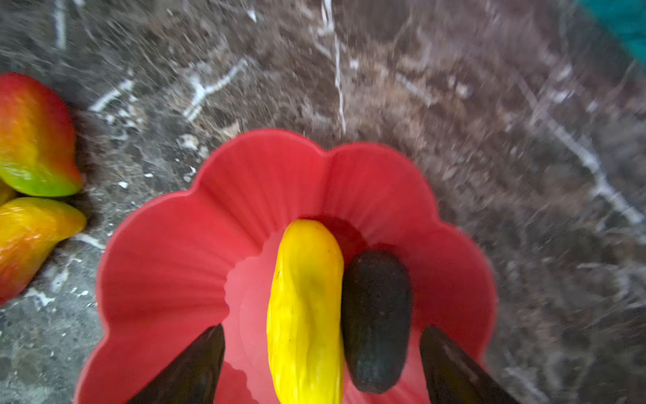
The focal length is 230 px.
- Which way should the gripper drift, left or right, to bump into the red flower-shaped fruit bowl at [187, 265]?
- Left
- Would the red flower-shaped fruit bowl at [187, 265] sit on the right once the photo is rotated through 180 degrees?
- Yes
